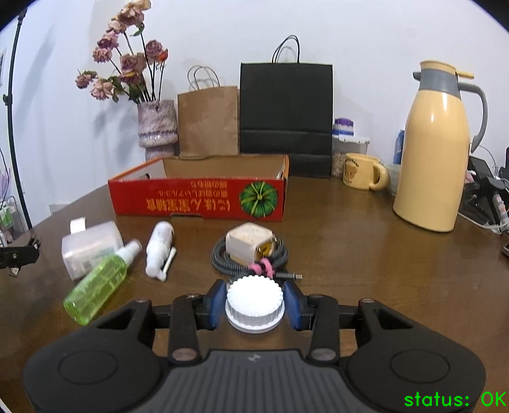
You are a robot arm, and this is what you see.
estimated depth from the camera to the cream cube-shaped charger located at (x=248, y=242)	25.0 cm
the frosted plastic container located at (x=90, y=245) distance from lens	23.5 cm
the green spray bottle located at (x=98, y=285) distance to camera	19.4 cm
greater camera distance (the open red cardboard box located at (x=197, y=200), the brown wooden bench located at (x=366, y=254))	the open red cardboard box
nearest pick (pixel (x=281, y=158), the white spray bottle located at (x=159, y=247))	the white spray bottle located at (x=159, y=247)
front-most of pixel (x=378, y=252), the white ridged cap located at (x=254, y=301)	the white ridged cap located at (x=254, y=301)
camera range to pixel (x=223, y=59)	61.1 cm
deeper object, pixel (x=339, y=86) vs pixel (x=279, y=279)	pixel (x=339, y=86)
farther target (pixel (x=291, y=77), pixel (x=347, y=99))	pixel (x=347, y=99)
